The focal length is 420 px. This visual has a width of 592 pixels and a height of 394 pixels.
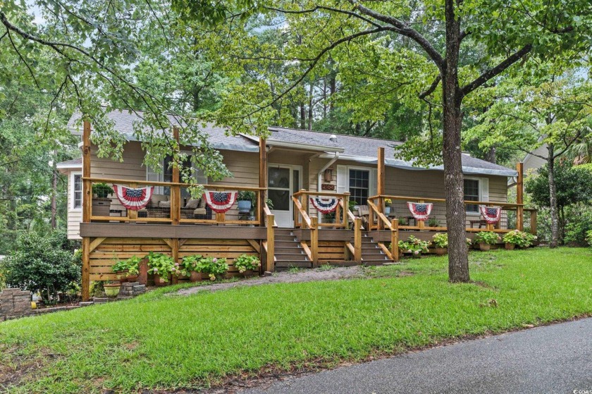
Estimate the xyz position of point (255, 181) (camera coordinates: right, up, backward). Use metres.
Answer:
(-1.18, 0.45, -12.33)

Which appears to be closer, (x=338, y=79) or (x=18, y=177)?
(x=338, y=79)

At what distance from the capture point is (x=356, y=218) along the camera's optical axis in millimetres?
10914

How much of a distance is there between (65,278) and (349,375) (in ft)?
26.7

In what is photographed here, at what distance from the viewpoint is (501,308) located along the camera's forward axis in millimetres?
5551

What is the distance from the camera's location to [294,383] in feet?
11.8

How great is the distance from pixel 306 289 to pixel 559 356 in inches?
146

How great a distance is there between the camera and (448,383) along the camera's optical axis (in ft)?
11.7

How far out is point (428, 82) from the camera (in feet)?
28.7

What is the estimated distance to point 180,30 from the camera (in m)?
5.75

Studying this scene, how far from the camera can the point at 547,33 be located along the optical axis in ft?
17.7

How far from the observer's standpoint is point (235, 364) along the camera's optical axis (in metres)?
3.86

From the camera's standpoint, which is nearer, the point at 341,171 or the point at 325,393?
the point at 325,393

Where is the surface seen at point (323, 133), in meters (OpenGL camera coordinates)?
(1.02, 2.32, -15.48)

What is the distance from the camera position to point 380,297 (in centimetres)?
606

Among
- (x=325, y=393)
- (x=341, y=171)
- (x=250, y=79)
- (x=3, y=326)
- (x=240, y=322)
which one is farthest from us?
(x=341, y=171)

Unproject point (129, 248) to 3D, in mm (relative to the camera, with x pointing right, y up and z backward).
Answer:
(-3629, -1120, -9211)

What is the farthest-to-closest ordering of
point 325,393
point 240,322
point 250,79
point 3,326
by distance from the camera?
point 250,79 > point 3,326 > point 240,322 > point 325,393

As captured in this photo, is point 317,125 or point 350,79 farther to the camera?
point 317,125

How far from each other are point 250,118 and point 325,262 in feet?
14.3

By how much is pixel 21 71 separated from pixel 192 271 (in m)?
5.42

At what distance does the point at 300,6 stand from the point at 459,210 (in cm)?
475

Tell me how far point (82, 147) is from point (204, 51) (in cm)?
377
